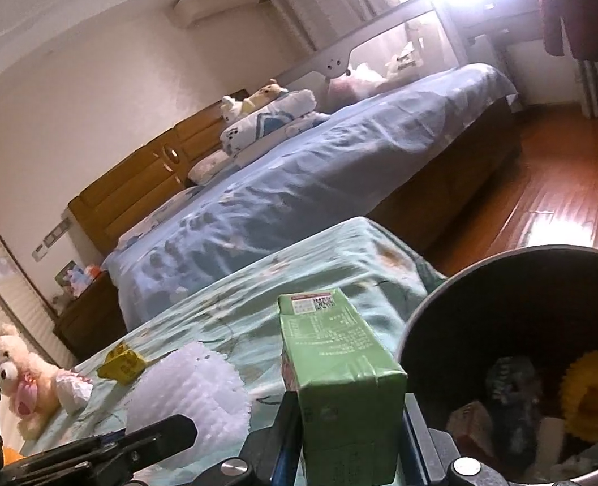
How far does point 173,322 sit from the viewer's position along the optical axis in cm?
49.0

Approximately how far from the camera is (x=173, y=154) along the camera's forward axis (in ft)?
8.40

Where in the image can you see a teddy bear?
(25, 376)

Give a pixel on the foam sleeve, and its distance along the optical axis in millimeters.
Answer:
(189,387), 169 millimeters

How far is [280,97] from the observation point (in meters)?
1.94

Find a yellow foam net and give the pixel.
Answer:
(591, 393)

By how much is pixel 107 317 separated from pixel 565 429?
2.42m

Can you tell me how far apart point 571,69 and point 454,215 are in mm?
1640

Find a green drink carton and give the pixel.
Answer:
(342, 376)

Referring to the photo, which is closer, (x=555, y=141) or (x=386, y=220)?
(x=386, y=220)

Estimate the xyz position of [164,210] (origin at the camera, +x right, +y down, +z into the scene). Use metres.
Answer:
(-0.873, -0.237, 2.172)

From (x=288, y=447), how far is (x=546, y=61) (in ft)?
8.65

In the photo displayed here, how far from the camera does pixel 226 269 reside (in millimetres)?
687

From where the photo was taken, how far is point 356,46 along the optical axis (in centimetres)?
196.7

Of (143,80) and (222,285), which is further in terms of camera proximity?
(143,80)

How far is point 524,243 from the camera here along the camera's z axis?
97.7 centimetres

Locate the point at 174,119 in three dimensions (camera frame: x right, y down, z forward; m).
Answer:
(-1.026, -1.044, 2.629)

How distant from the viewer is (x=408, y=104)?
1079 millimetres

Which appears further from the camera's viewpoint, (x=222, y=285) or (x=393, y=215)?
(x=393, y=215)

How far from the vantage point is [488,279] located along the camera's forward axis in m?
0.26

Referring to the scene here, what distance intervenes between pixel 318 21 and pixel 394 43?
1292mm
